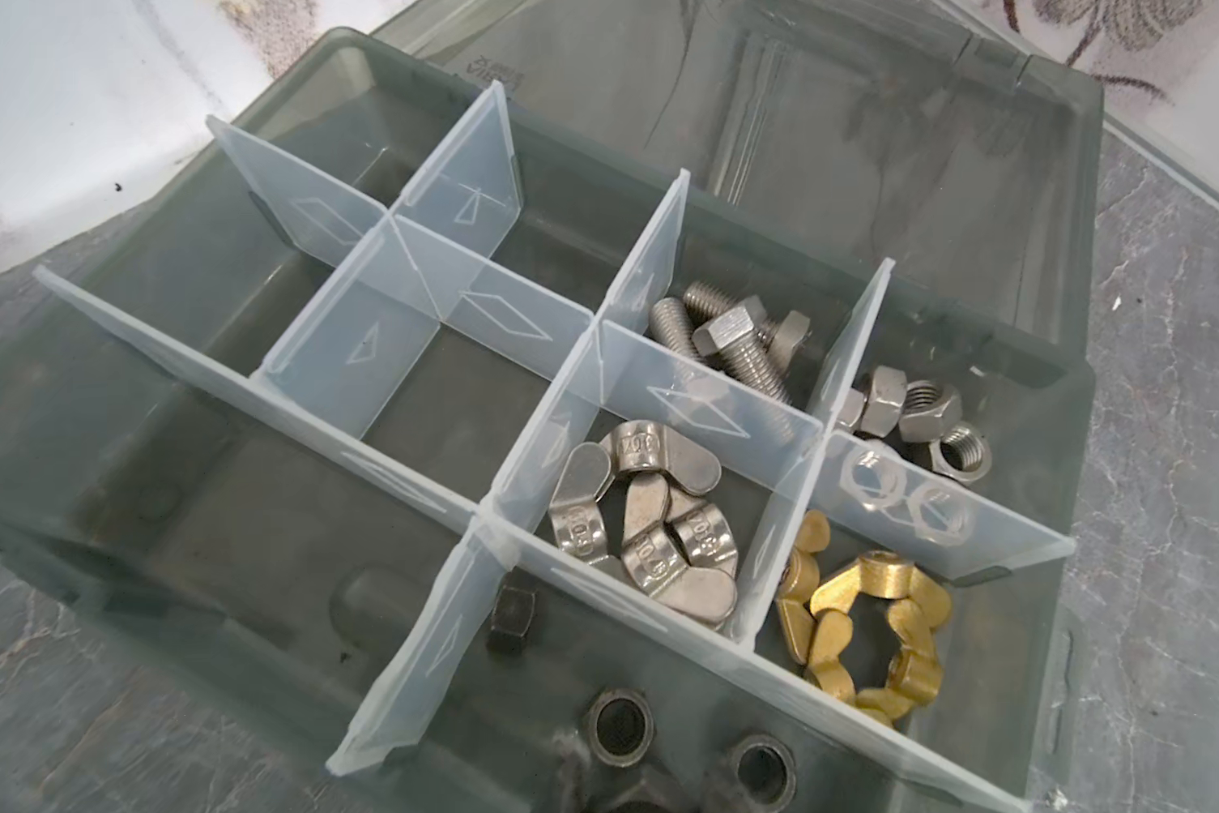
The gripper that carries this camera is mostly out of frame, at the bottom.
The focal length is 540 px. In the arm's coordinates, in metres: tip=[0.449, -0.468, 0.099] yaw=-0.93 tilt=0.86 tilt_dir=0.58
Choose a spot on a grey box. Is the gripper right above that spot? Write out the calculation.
Grey box: pixel (100, 462)
Where the gripper would land: (639, 784)
Offset right in the picture ~ -0.178 m
Offset up in the picture ~ 0.086 m
Picture right, in the arm's axes = (cos(yaw), sin(yaw)) = (cos(-0.93), sin(-0.93)) = (0.598, -0.802)
Picture up, in the arm's axes = (-sin(yaw), cos(yaw)) = (0.802, 0.598)
Move = offset right * picture right + offset up * picture up = -0.178 * (0.598, -0.802) + 0.086 * (0.802, 0.598) = (-0.037, 0.194) m
Target = tip + move = (0.449, -0.468) + (-0.037, 0.194) = (0.412, -0.274) m
Distance to move = sqrt((-0.037)**2 + 0.194**2) = 0.197 m
Lined up (within 0.02 m)? 0.197 >= 0.02, so no
